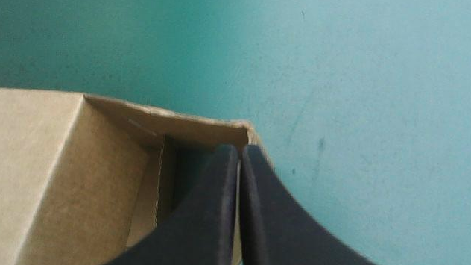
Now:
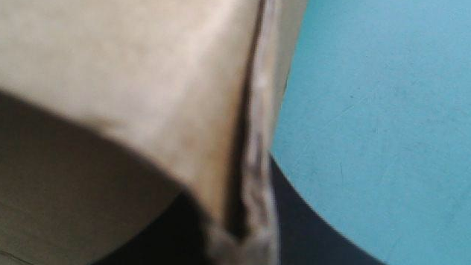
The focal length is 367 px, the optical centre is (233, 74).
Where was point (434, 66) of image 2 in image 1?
[276, 41]
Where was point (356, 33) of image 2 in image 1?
[224, 35]
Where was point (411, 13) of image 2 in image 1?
[257, 5]
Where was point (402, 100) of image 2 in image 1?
[259, 74]
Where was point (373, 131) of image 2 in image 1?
[245, 101]
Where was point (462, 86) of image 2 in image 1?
[294, 49]
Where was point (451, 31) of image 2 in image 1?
[284, 9]
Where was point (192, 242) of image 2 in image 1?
on the gripper
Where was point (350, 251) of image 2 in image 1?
on the gripper
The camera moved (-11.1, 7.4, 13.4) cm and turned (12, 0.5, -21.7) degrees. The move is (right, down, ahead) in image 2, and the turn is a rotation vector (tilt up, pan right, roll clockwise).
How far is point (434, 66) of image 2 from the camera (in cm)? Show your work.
Same point in image 1: (276, 41)
Lens distortion: small
Corrected for the turn = (276, 41) rotated by (-12, -0.5, 21.7) degrees = (268, 134)
Disparity in x = 268 − 434 = -166 px
Pixels from centre = 268 − 233 = 35 px
Depth = (focal length × move right − pixels from centre × move ahead) ÷ disparity = (367 × (-11.1) − 35 × 13.4) ÷ (-166) = (-4073.7 − 469) ÷ (-166) = -4542.7 ÷ (-166) = 27.4 cm
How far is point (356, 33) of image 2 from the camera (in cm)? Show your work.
Same point in image 1: (224, 35)
Lens distortion: small
Corrected for the turn = (224, 35) rotated by (-12, -0.5, 21.7) degrees = (221, 109)
Disparity in x = 221 − 356 = -135 px
Pixels from centre = 221 − 233 = -12 px
Depth = (focal length × move right − pixels from centre × move ahead) ÷ disparity = (367 × (-11.1) − (-12) × 13.4) ÷ (-135) = (-4073.7 − (-160.8)) ÷ (-135) = -3912.9 ÷ (-135) = 29.0 cm
